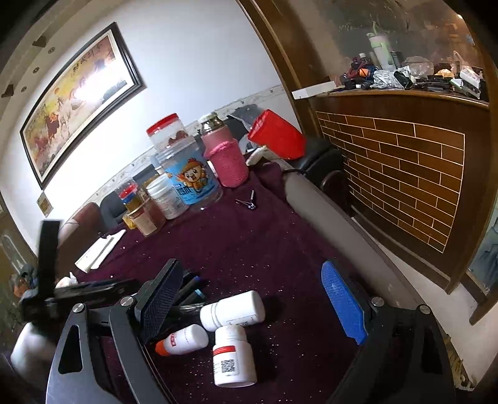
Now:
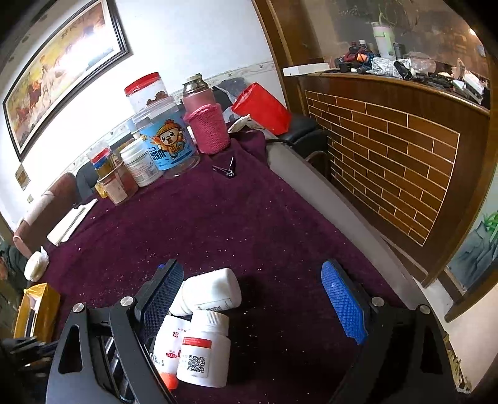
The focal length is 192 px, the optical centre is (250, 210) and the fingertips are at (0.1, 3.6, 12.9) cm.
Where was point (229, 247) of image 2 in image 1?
[255, 273]
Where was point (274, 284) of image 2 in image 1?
[292, 301]
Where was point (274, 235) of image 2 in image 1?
[290, 261]
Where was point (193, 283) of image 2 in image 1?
[224, 303]
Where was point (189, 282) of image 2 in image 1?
[220, 303]
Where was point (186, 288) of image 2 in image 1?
[218, 308]
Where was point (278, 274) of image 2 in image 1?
[294, 294]
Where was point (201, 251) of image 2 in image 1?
[230, 278]
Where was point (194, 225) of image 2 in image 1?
[222, 254]
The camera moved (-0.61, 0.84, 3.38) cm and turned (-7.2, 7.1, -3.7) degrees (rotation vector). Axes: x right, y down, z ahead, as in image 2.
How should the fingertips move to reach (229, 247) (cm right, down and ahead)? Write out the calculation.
Match in image 1: (255, 273)
Lens distortion: small
Corrected for the turn = (255, 273) rotated by (7.2, -7.1, 3.7) degrees = (228, 247)
Shift in x = 228 - 229 = -1 px, too small to triangulate
Depth by eye ~ 19.8 cm
Right of the camera = (x - centre x) * depth / focal length = (229 - 250) * 19.8 / 192 = -2.2 cm
Down from the camera = (y - centre y) * depth / focal length = (247 - 210) * 19.8 / 192 = 3.8 cm
Offset = (right, down, depth) - fingertips = (-2.2, 3.8, 19.8) - (0.1, 3.6, 12.9) = (-2.3, 0.2, 6.9) cm
If I closed now, would that point be between the fingertips? no
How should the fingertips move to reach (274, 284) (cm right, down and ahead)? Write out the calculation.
Match in image 1: (292, 301)
Lens distortion: too large to triangulate
Depth by eye ~ 15.0 cm
Right of the camera ~ 2.0 cm
Down from the camera ~ 6.1 cm
Offset = (right, down, depth) - fingertips = (2.0, 6.1, 15.0) - (0.1, 3.6, 12.9) = (1.9, 2.5, 2.1) cm
If I closed now, would that point be between the fingertips? no
